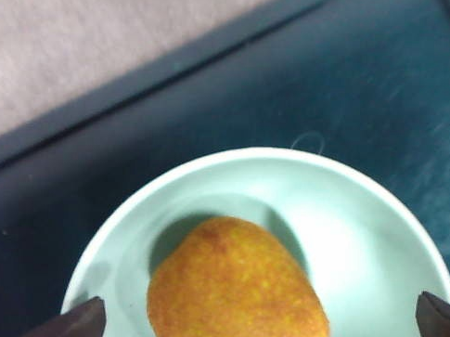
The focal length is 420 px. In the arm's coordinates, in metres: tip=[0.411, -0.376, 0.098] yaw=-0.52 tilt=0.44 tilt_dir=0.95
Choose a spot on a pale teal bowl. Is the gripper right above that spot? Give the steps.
Pale teal bowl: pixel (377, 261)
Where the gripper would land: (263, 295)
Gap right in the image ≈ 0.046 m
Gap up in the image ≈ 0.011 m
Image right, in the arm's axes = (cos(yaw), sin(yaw)) = (cos(-0.52), sin(-0.52)) = (0.868, -0.497)
Image up, in the arm's axes = (-sin(yaw), cos(yaw)) = (0.497, 0.868)
Move = gap right × image right + gap up × image up = 0.046 × (0.868, -0.497) + 0.011 × (0.497, 0.868) = (0.045, -0.013) m
Goal = tip + move = (0.411, -0.376) + (0.045, -0.013) = (0.456, -0.389) m
Distance to move = √(0.045² + (-0.013)²) = 0.047 m
Lined up (within 0.02 m)? 0.047 ≥ 0.02, so no
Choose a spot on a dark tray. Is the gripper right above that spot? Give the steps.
Dark tray: pixel (237, 101)
Where the gripper would land: (263, 295)
Gap right in the image ≈ -0.009 m
Gap up in the image ≈ 0.082 m
Image right, in the arm's axes = (cos(yaw), sin(yaw)) = (cos(-0.52), sin(-0.52)) = (0.868, -0.497)
Image up, in the arm's axes = (-sin(yaw), cos(yaw)) = (0.497, 0.868)
Move = gap right × image right + gap up × image up = -0.009 × (0.868, -0.497) + 0.082 × (0.497, 0.868) = (0.033, 0.076) m
Goal = tip + move = (0.411, -0.376) + (0.033, 0.076) = (0.444, -0.300) m
Distance to move = √(0.033² + 0.076²) = 0.083 m
Lined up (within 0.02 m)? 0.083 ≥ 0.02, so no
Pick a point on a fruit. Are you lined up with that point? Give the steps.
Fruit: pixel (237, 317)
Where the gripper would land: (263, 295)
Gap right in the image ≈ -0.009 m
Gap up in the image ≈ -0.007 m
Image right, in the arm's axes = (cos(yaw), sin(yaw)) = (cos(-0.52), sin(-0.52)) = (0.868, -0.497)
Image up, in the arm's axes = (-sin(yaw), cos(yaw)) = (0.497, 0.868)
Move = gap right × image right + gap up × image up = -0.009 × (0.868, -0.497) + (-0.007) × (0.497, 0.868) = (-0.011, -0.002) m
Goal = tip + move = (0.411, -0.376) + (-0.011, -0.002) = (0.400, -0.378) m
Distance to move = √((-0.011)² + (-0.002)²) = 0.011 m
Lined up (within 0.02 m)? 0.011 < 0.02, so yes
